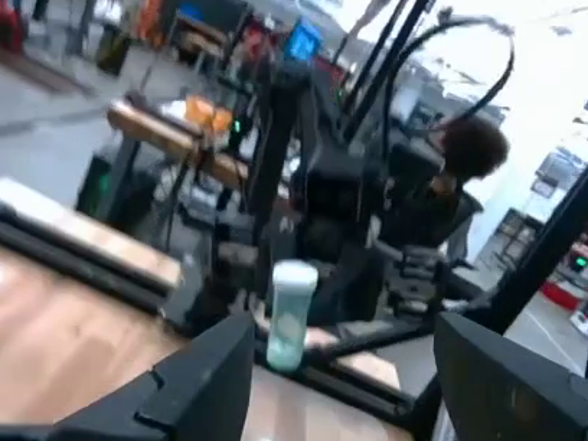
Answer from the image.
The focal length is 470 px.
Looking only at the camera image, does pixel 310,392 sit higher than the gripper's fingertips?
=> No.
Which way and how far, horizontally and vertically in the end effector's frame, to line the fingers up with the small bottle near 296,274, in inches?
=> Shift 0.8 inches left and 2.3 inches down.
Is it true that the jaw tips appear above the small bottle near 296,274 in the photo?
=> No.
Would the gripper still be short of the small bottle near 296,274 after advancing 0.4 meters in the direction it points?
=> No
